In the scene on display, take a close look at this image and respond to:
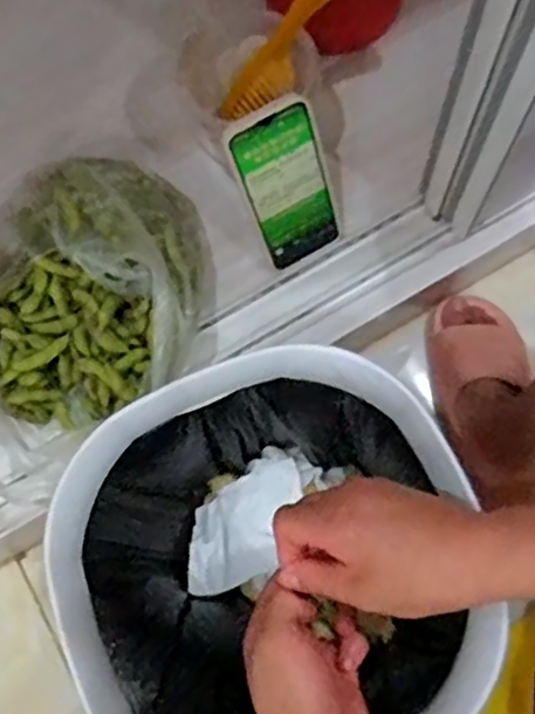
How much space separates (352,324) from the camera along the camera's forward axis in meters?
0.673

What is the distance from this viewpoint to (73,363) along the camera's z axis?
0.638 meters

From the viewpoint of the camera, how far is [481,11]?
0.452 meters

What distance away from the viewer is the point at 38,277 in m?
0.646

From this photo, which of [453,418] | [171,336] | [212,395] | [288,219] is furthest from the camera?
[453,418]

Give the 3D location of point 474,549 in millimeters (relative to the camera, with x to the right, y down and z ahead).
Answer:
(105, 97, 357)

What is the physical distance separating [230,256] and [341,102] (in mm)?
206

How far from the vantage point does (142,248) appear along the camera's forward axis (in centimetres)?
57.7

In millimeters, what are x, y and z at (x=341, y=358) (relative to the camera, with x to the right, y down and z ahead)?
(50, 1, 478)

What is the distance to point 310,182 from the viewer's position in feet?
2.025

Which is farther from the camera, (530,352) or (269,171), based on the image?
(530,352)

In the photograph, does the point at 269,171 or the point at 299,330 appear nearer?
the point at 269,171

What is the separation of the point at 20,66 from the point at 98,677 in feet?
2.032

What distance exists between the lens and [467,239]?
2.191ft

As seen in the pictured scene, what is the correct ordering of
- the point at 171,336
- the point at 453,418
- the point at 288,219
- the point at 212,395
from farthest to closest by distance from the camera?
the point at 453,418
the point at 288,219
the point at 171,336
the point at 212,395

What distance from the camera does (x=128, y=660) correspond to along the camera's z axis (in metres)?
0.474

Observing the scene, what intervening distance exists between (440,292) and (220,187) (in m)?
0.282

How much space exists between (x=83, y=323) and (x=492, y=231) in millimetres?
390

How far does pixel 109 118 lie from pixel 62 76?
0.078 meters

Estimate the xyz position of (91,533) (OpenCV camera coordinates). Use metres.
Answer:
(-0.121, 0.121, 0.491)

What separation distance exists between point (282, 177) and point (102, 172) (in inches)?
6.54

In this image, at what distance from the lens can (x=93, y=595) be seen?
47.6 cm

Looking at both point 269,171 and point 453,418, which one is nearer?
point 269,171
